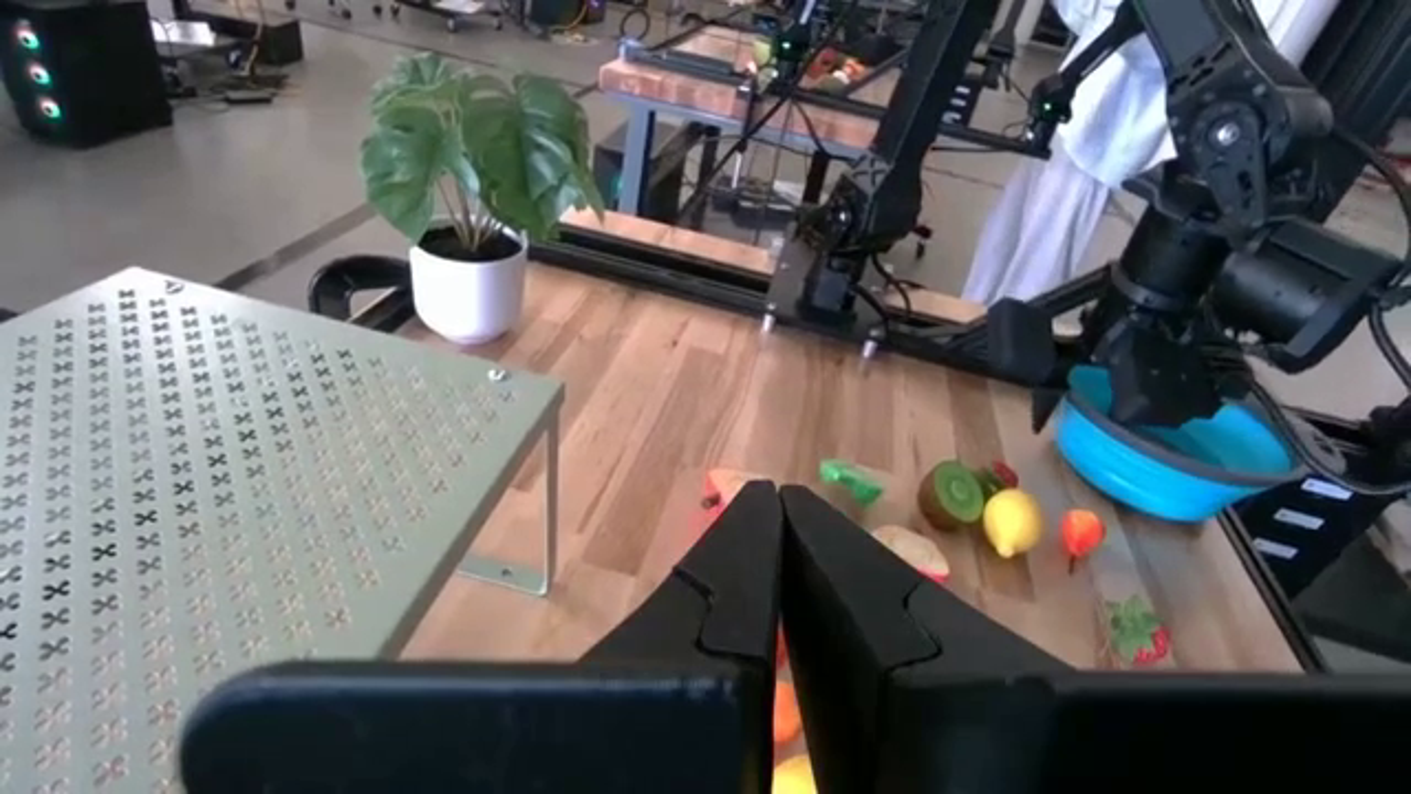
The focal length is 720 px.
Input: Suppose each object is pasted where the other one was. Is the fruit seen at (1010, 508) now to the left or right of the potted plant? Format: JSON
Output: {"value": "left"}
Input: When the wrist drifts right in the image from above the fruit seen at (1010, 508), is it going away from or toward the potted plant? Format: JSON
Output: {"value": "away from"}
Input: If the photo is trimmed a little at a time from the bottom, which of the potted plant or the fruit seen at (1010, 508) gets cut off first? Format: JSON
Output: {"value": "the fruit"}
